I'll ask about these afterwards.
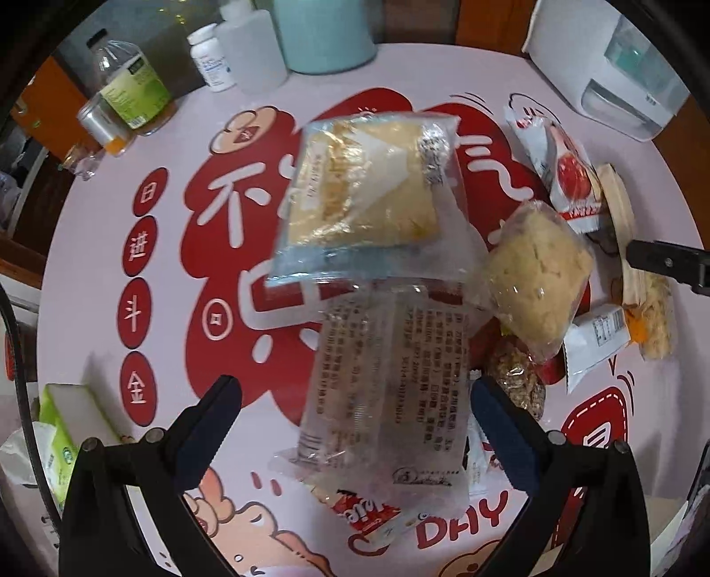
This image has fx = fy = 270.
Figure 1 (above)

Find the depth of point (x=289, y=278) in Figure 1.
171 millimeters

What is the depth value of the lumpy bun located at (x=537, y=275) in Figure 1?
122 millimeters

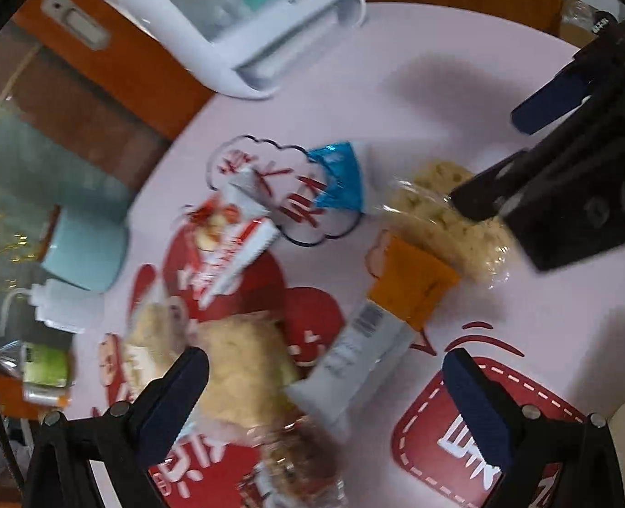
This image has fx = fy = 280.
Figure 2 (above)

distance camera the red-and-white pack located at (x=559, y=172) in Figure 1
136 millimeters

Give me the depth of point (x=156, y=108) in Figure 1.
217 millimeters

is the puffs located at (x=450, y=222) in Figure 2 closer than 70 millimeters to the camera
No

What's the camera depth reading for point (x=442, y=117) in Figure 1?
173 millimeters

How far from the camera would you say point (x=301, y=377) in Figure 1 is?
164 millimeters

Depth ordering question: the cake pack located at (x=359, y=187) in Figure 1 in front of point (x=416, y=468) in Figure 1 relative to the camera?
No

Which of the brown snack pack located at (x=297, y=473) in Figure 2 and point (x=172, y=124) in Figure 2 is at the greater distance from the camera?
Point (x=172, y=124) in Figure 2

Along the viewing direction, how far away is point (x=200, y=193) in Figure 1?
205 millimeters

